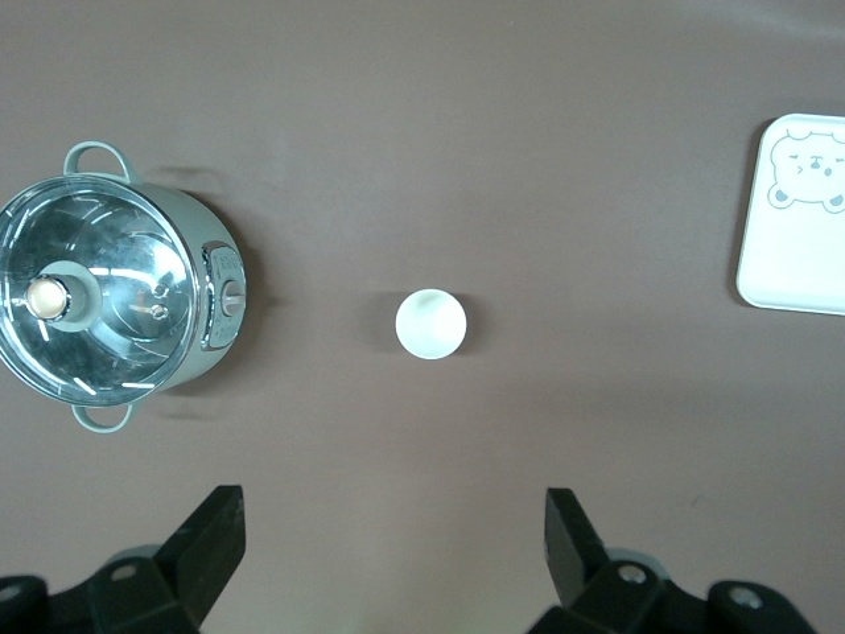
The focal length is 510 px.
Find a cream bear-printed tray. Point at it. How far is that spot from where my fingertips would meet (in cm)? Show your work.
Where the fingertips would meet: pixel (394, 516), depth ≈ 16.4 cm
Cream bear-printed tray: pixel (794, 243), depth ≈ 59.4 cm
Ahead = object depth − fingertip depth = 59.4 − 16.4 = 43.0 cm
Right of the fingertips ≈ 44.1 cm
Down from the fingertips ≈ -15.5 cm
Distance = √(ahead² + right² + down²) = √(43.0² + 44.1² + (-15.5)²) = 63.5 cm
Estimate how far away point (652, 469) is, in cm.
64.7
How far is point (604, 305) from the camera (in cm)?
62.4
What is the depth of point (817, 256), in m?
0.594
